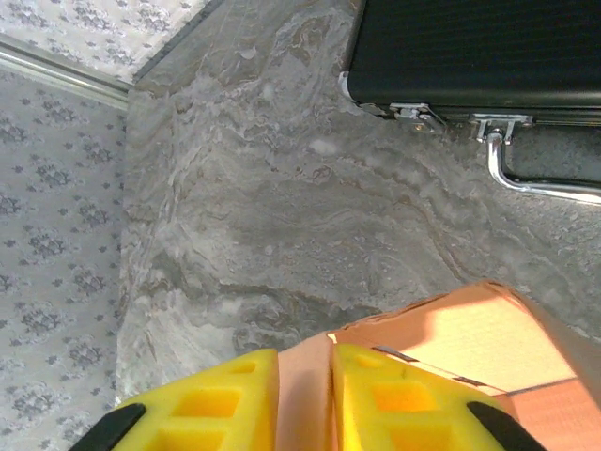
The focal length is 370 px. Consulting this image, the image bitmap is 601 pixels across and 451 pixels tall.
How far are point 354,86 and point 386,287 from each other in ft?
0.477

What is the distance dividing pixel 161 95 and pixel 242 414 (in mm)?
604

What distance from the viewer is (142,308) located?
21.05 inches

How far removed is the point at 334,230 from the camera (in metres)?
0.316

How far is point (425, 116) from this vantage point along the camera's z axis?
0.740 ft

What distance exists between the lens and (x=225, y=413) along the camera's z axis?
72 millimetres

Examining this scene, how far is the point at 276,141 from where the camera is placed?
379mm

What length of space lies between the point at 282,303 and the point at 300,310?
0.082 ft

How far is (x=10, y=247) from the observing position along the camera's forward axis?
0.538 m

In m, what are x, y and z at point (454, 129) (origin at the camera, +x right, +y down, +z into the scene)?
(0.107, -0.068, 0.255)

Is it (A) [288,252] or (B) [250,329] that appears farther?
(B) [250,329]

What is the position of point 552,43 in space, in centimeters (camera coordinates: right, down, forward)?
(11.4, -8.3, 16.5)

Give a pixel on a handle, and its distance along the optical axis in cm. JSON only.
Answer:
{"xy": [535, 183], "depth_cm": 21.1}

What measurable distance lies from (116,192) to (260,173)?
40.7 centimetres

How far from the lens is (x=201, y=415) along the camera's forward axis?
72 mm

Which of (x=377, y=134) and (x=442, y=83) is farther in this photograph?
(x=377, y=134)

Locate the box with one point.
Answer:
[470, 338]

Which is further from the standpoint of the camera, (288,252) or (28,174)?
(28,174)

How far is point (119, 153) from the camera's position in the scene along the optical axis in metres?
0.686
